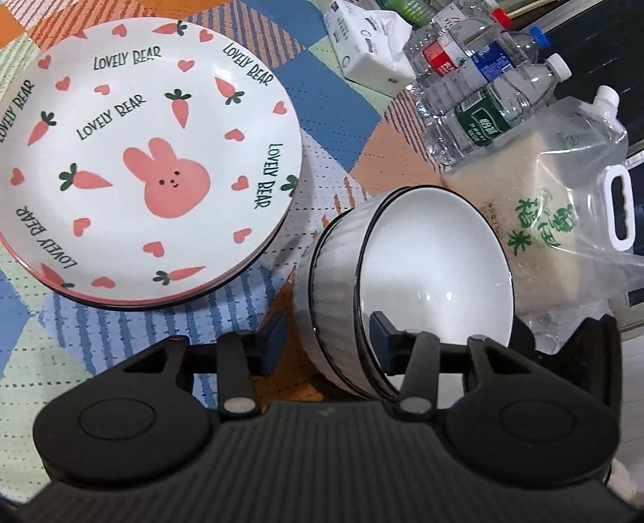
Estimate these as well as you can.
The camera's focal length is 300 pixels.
<question>Estimate depth: the rabbit plate at (133, 160). Use a full sentence.</question>
<answer>Looking through the camera, the rabbit plate at (133, 160) is about 144 mm away.</answer>
<question>Estimate depth: the surface at (501, 209). Use a full sentence.</question>
<answer>Looking through the camera, the surface at (501, 209) is about 278 mm away.</answer>
<question>Estimate depth: the surface at (524, 263). Use a full sentence.</question>
<answer>Looking through the camera, the surface at (524, 263) is about 262 mm away.</answer>
